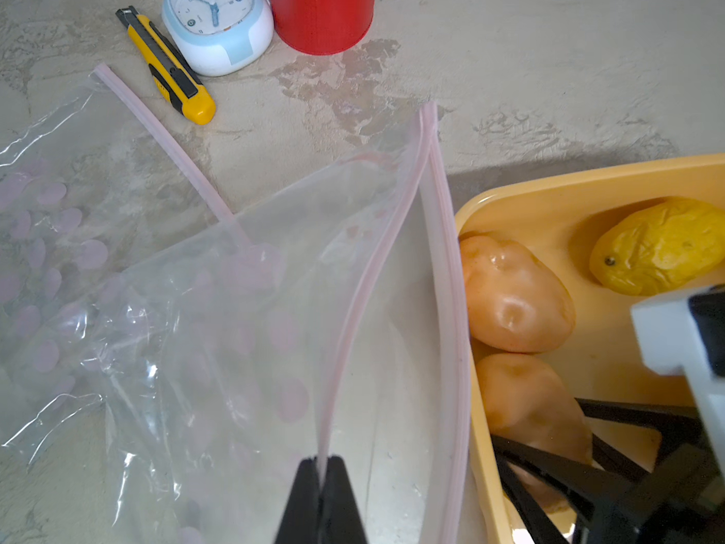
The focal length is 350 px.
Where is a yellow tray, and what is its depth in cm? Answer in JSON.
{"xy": [556, 214], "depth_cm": 27.3}
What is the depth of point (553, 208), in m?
0.264
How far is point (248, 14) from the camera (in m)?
0.328
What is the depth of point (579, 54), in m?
0.346
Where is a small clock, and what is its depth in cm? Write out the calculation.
Location: (215, 14)
Edges: (167, 28), (273, 28)
Size in pixels = 273 - 167 = 106 px
Actual size ≈ 10.1 cm
Distance = focal length * actual size / size in pixels = 350 * 10.1 / 106 = 33.3 cm
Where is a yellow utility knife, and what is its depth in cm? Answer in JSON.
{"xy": [177, 81], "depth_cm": 33.0}
